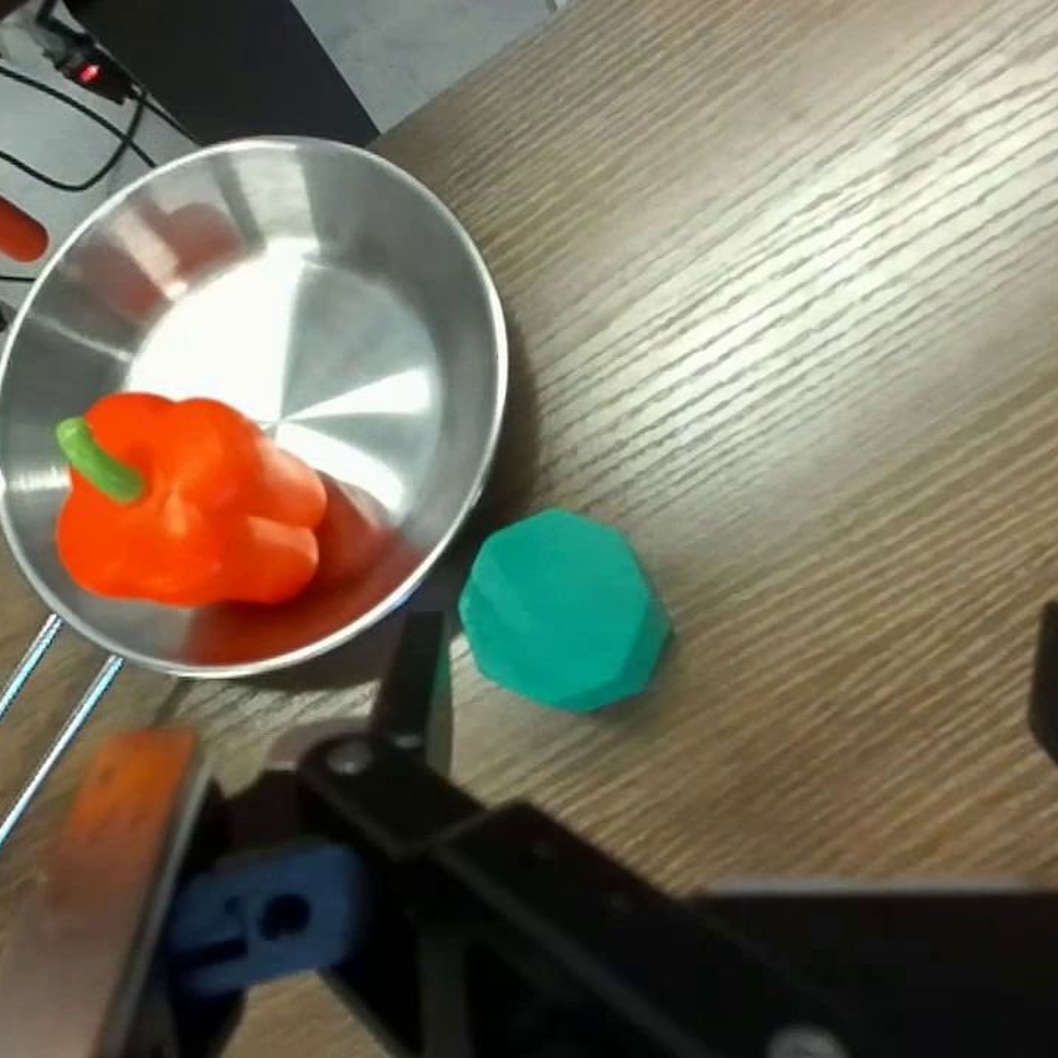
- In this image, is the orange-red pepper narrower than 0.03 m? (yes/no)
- no
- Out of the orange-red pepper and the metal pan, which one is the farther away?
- the metal pan
